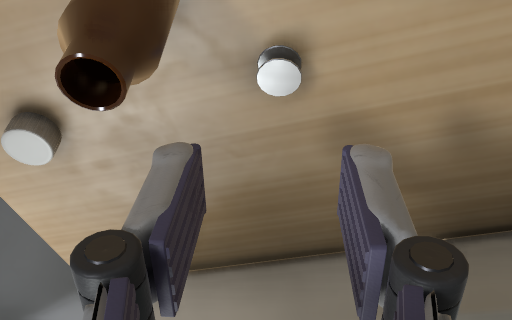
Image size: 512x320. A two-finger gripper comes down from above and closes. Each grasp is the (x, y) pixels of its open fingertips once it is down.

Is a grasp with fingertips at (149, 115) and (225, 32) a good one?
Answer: No

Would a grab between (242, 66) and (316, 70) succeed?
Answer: Yes

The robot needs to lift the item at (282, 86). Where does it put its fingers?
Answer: [[235, 66], [324, 68]]

